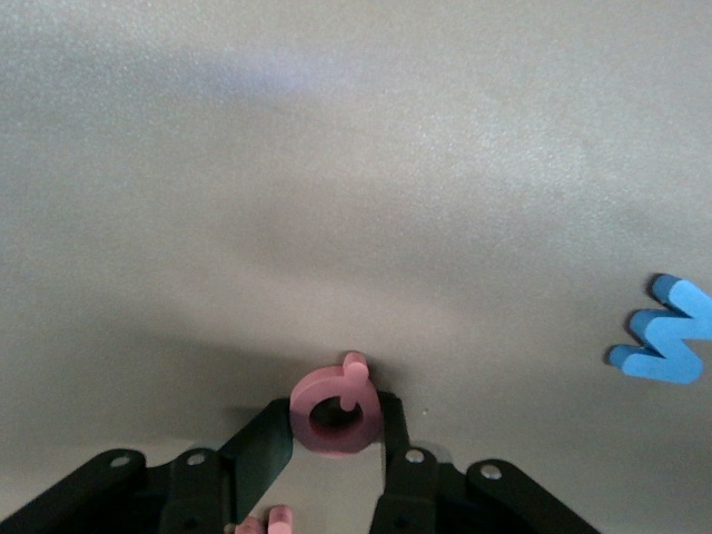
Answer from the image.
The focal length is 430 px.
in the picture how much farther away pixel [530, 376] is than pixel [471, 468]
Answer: 4.7 centimeters.
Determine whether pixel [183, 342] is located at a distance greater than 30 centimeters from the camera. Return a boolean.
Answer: False
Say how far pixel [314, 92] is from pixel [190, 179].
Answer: 4.4 centimeters.
